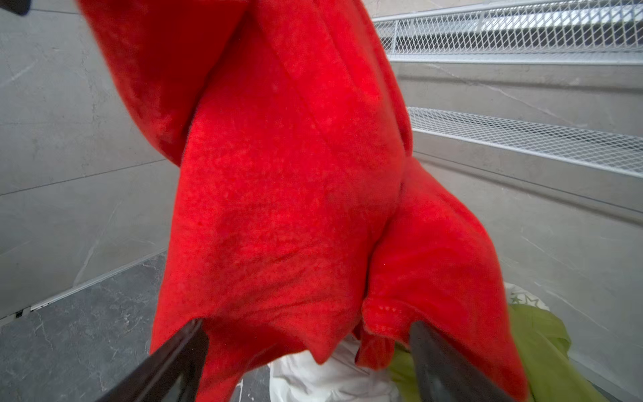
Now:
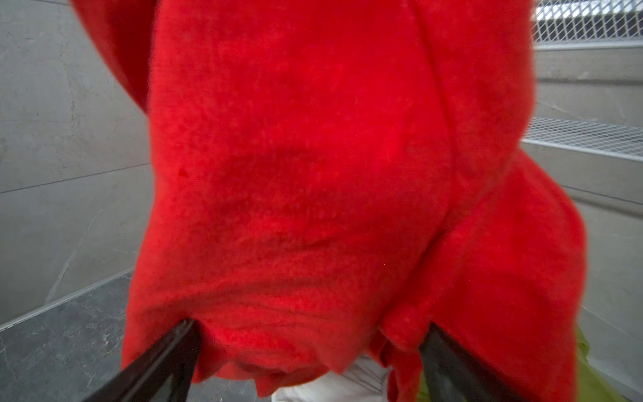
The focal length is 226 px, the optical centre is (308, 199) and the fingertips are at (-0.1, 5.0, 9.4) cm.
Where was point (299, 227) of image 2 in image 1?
[271, 247]
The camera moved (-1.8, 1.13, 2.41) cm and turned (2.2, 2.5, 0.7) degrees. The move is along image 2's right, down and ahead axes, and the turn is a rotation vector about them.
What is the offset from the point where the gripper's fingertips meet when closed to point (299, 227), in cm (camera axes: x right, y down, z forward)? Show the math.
Same point in image 1: (271, 247)
Lens distortion: small
With the camera's turn undone = (271, 247) rotated by (-2.2, -2.5, -0.7) degrees = (261, 257)
Shift in x = 261 - 299 = -38 px
Pixels from centre = 261 - 308 = -47 px
Depth = (focal length * move right - pixels from centre * move ahead) / shift = (226 * (-1.8) - (-47) * 2.41) / (-38) = (-406.8 - (-113.27)) / (-38) = -293.53 / (-38) = 7.7 cm
Right of the camera = (x - centre x) * depth / focal length = (299 - 308) * 7.7 / 226 = -0.3 cm
Down from the camera = (y - centre y) * depth / focal length = (227 - 199) * 7.7 / 226 = 1.0 cm
Offset = (right, down, depth) - fingertips = (-0.3, 1.0, 7.7) - (-0.1, 5.0, 9.4) = (-0.2, -4.0, -1.7) cm
Would the fingertips close on that exact spot? no
